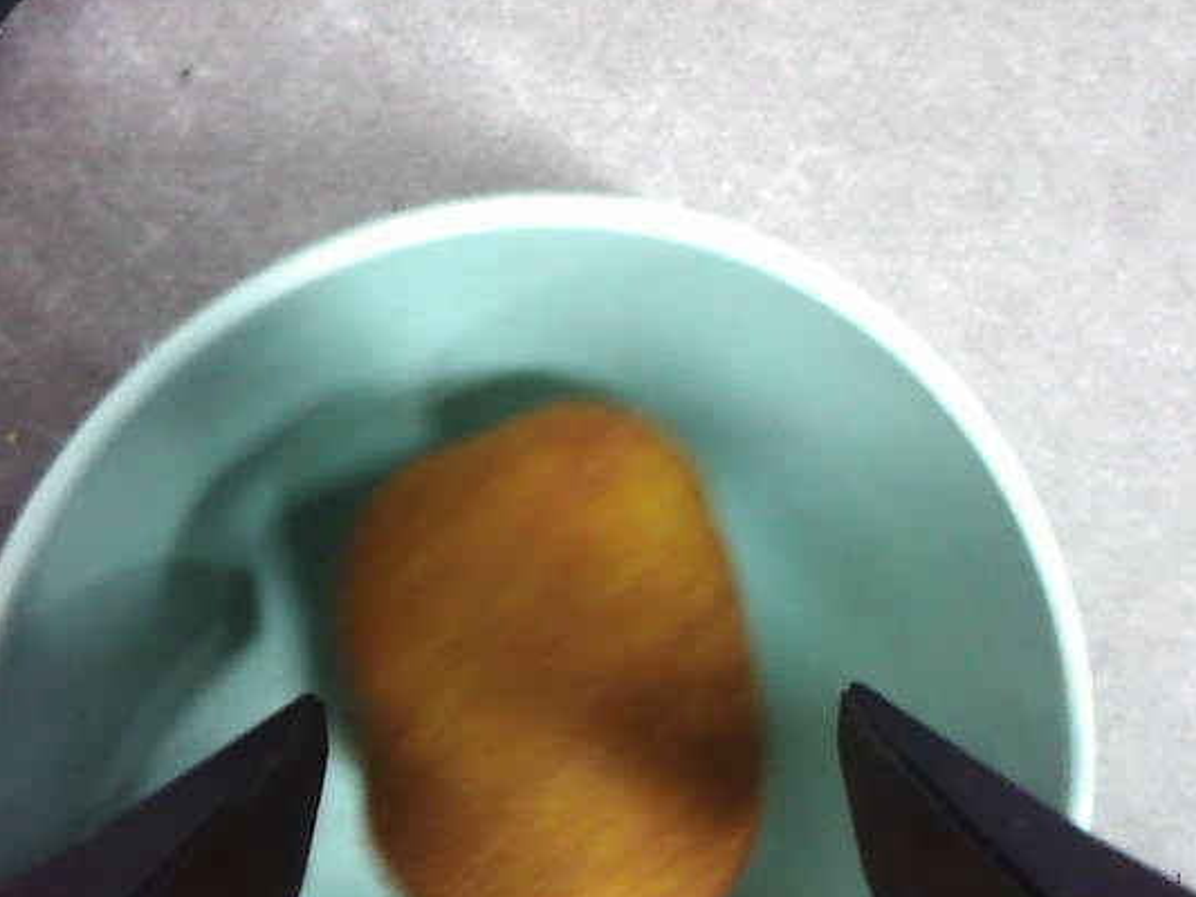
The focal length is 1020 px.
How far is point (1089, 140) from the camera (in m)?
0.181
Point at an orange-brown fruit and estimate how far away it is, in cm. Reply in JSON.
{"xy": [546, 676], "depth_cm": 11.8}
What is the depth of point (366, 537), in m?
0.130
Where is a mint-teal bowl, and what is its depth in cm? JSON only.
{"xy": [930, 449], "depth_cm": 12.2}
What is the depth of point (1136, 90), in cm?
18.3
